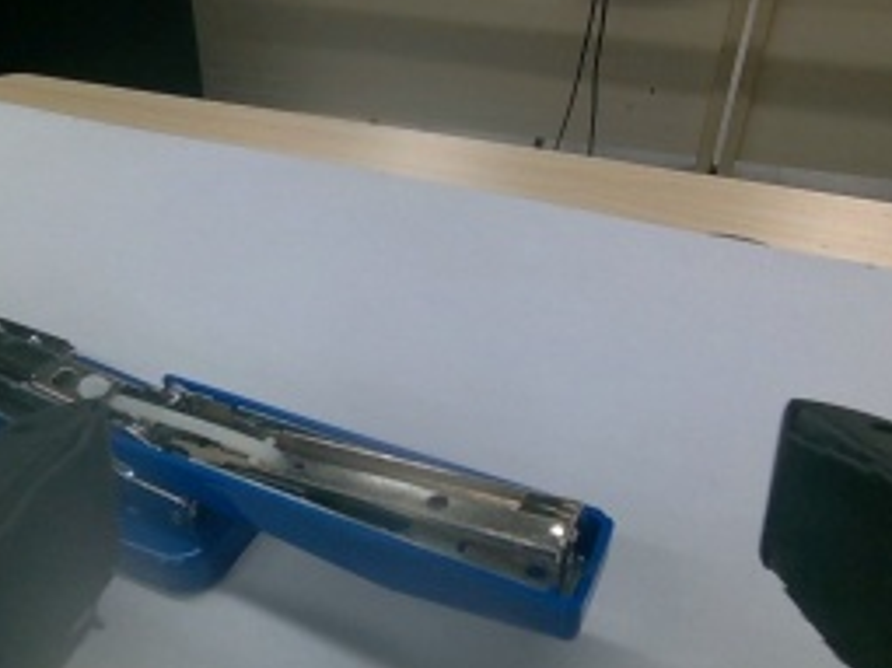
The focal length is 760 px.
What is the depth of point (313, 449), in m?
0.17
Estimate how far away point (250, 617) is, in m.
0.17
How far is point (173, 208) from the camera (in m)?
0.34
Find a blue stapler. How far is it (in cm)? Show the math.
Pixel: (232, 470)
Edge pixels: (180, 590), (244, 401)
Apparent span = sqrt((244 - 180)**2 + (590 - 401)**2) = 200 px
Physical span ~ 4.7 cm
Distance from the camera = focal length * physical span / apparent span = 760 * 4.7 / 200 = 17.9 cm
